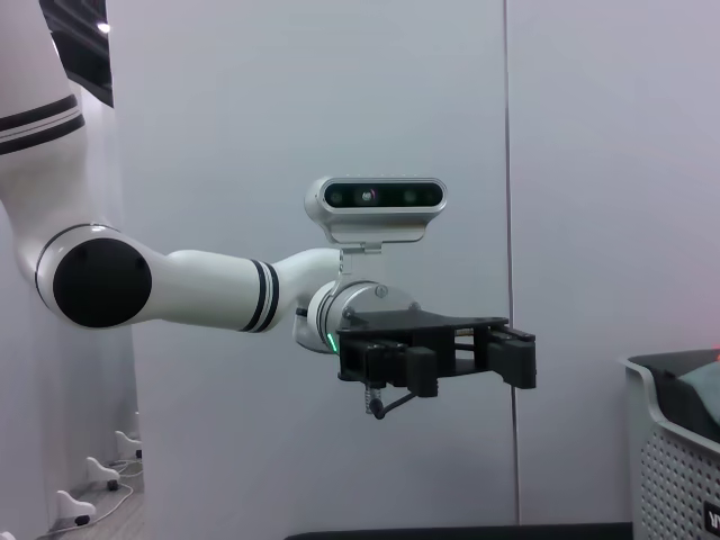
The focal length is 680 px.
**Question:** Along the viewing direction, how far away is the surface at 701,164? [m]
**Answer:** ~0.709 m

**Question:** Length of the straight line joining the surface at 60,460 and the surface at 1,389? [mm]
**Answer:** ~514 mm

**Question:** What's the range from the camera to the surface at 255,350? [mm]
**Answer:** ~731 mm

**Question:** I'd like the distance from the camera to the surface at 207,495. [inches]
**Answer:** ~29.2 in

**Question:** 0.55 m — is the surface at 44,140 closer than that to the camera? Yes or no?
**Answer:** yes

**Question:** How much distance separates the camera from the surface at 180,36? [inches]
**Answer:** ~27.5 in

